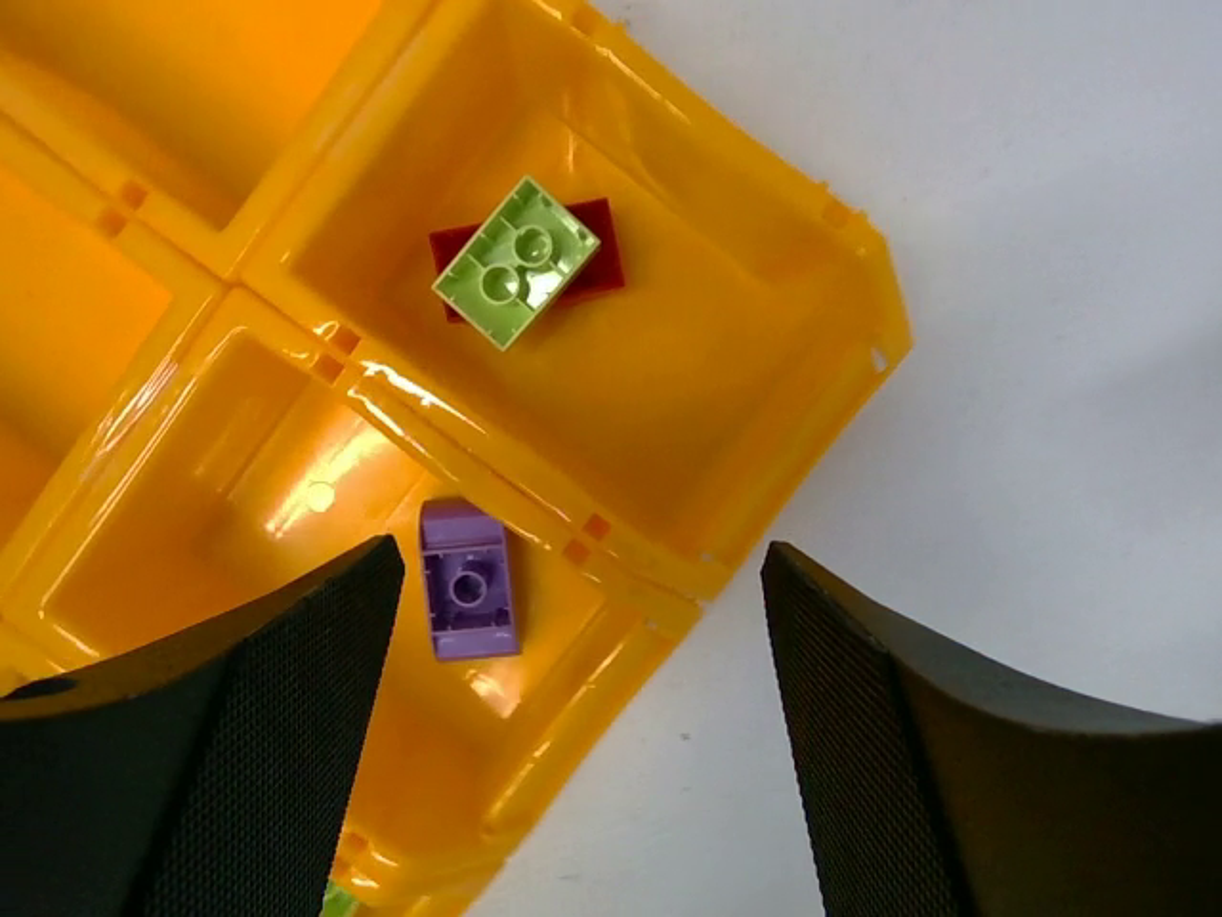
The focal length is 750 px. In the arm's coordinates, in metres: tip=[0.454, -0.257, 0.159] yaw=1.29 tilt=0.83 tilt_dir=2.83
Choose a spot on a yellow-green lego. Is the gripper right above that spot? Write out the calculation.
Yellow-green lego: pixel (520, 262)
Going straight down, the gripper lands at: (582, 512)
Error right in the image ≈ -0.021 m
Error up in the image ≈ 0.076 m
Image right, in the arm's axes = (cos(yaw), sin(yaw)) = (cos(1.29), sin(1.29)) = (0.277, 0.961)
Image up, in the arm's axes = (-sin(yaw), cos(yaw)) = (-0.961, 0.277)
Move = error right * image right + error up * image up = -0.021 * (0.277, 0.961) + 0.076 * (-0.961, 0.277) = (-0.079, 0.001) m
Target = tip + move = (0.454, -0.257) + (-0.079, 0.001) = (0.375, -0.256) m
Length of the move = sqrt((-0.079)^2 + 0.001^2) = 0.079 m
Lined up (within 0.02 m)? 0.079 >= 0.02, so no
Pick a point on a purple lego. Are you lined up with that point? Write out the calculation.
Purple lego: pixel (466, 575)
Going straight down, the gripper lands at: (582, 512)
Error right in the image ≈ -0.043 m
Error up in the image ≈ -0.031 m
Image right, in the arm's axes = (cos(yaw), sin(yaw)) = (cos(1.29), sin(1.29)) = (0.277, 0.961)
Image up, in the arm's axes = (-sin(yaw), cos(yaw)) = (-0.961, 0.277)
Move = error right * image right + error up * image up = -0.043 * (0.277, 0.961) + (-0.031) * (-0.961, 0.277) = (0.018, -0.050) m
Target = tip + move = (0.454, -0.257) + (0.018, -0.050) = (0.472, -0.307) m
Length of the move = sqrt(0.018^2 + (-0.050)^2) = 0.053 m
Lined up (within 0.02 m)? 0.053 >= 0.02, so no
